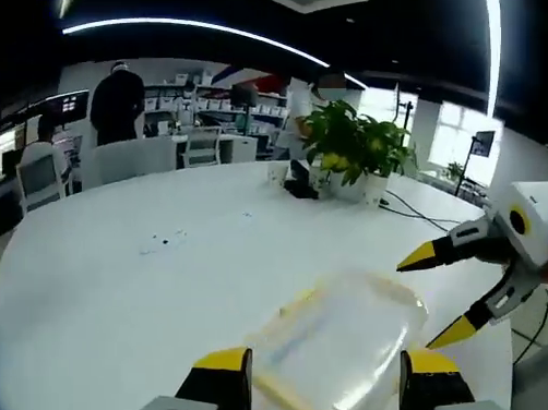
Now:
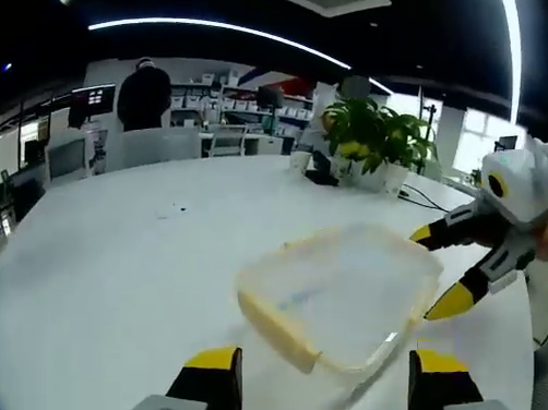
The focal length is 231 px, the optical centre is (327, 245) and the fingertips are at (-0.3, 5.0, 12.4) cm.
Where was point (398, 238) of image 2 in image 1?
[385, 282]
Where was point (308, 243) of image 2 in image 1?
[300, 302]
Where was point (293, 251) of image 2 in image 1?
[288, 314]
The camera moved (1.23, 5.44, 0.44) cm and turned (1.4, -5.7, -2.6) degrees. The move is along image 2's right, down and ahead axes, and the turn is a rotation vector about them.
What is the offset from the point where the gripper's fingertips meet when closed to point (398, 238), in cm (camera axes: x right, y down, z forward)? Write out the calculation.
In image 1: (385, 282)
Lens distortion: small
With the camera's turn undone = (385, 282) rotated by (-1.4, 5.7, 2.6) degrees = (408, 292)
Shift in y = 292 − 238 = 54 px
Pixels from centre = 292 − 245 = 47 px
Depth = (focal length × move down − pixels from centre × move ahead) ÷ shift = (231 × 5.44 − 47 × 0.44) ÷ 54 = (1256.64 − 20.68) ÷ 54 = 1235.96 ÷ 54 = 22.9 cm
Right of the camera ≈ 7.4 cm
Down from the camera ≈ -0.7 cm
Offset = (right, down, depth) − fingertips = (7.4, -0.7, 22.9) − (-0.3, 5.0, 12.4) = (7.7, -5.7, 10.5) cm
Would the fingertips close on that exact spot? no
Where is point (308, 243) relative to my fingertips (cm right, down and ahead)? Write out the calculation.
In image 1: (300, 302)
Lens distortion: small
With the camera's turn undone = (300, 302) rotated by (-1.4, 5.7, 2.6) degrees = (320, 307)
Shift in y = 307 − 243 = 64 px
Pixels from centre = 307 − 245 = 62 px
Depth = (focal length × move down − pixels from centre × move ahead) ÷ shift = (231 × 5.44 − 62 × 0.44) ÷ 64 = (1256.64 − 27.28) ÷ 64 = 1229.36 ÷ 64 = 19.2 cm
Right of the camera = (x − centre x) × depth ÷ focal length = (308 − 327) × 19.2 ÷ 231 = -1.6 cm
Down from the camera = (y − centre y) × depth ÷ focal length = (243 − 245) × 19.2 ÷ 231 = -0.2 cm
Offset = (right, down, depth) − fingertips = (-1.6, -0.2, 19.2) − (-0.3, 5.0, 12.4) = (-1.3, -5.2, 6.8) cm
Would the fingertips close on that exact spot? no
